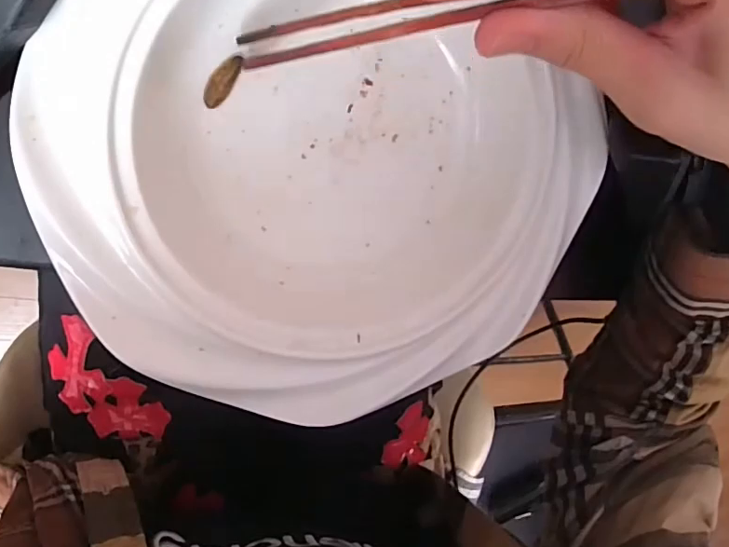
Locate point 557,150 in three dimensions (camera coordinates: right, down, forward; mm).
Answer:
(78, -45, 213)

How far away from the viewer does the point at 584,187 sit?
0.736 ft

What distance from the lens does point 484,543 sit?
0.264m

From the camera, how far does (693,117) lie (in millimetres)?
144

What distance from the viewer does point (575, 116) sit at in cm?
21.2

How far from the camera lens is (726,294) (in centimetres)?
22.6

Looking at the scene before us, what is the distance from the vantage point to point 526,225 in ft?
0.723

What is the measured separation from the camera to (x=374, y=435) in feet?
1.374

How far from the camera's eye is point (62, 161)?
0.517 feet

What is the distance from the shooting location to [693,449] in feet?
0.966
